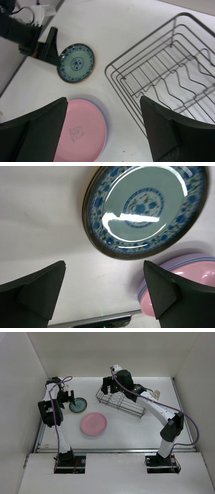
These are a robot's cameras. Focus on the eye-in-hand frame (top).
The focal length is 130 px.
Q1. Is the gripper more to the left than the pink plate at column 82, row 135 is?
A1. no

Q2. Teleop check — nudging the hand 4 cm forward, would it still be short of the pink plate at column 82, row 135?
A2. yes

